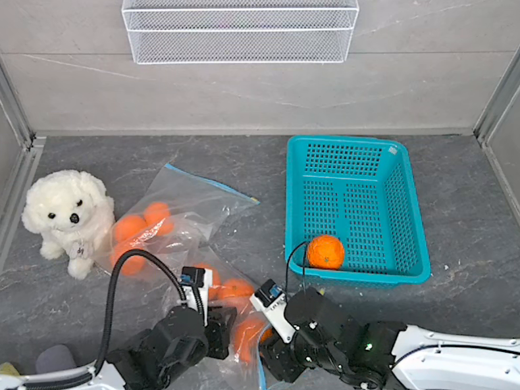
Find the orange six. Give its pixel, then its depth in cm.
(154, 212), 100.6 cm
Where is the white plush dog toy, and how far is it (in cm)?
(73, 212), 86.1 cm
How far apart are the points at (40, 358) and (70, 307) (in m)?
0.113
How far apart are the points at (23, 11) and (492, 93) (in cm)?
110.3
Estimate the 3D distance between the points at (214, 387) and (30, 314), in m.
0.384
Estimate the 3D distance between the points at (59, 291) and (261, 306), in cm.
44.1
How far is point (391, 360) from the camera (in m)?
0.582
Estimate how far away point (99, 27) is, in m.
1.034
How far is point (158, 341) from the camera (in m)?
0.647
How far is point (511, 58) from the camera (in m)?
1.100
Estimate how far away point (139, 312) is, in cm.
93.1
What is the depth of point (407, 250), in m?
0.939
